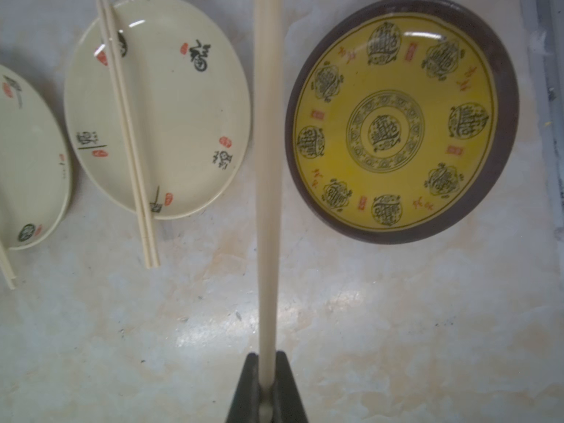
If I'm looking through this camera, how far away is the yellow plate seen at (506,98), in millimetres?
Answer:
about 158 millimetres
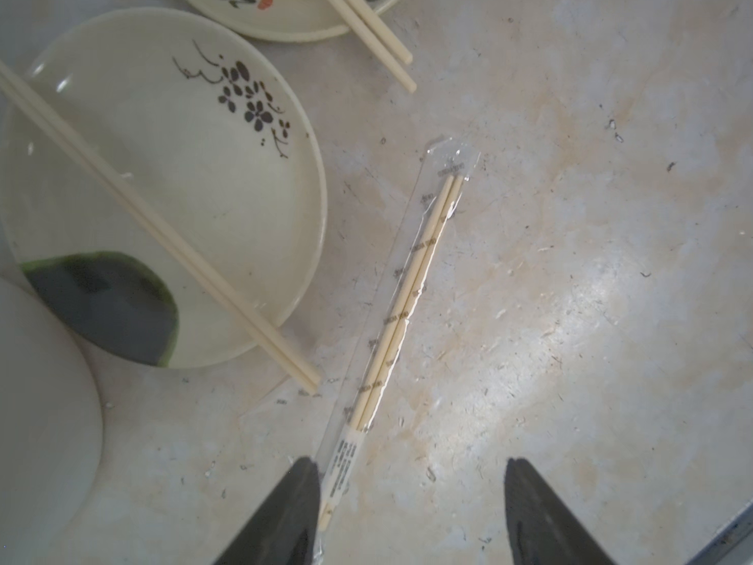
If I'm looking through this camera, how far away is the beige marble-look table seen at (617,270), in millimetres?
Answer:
about 180 millimetres
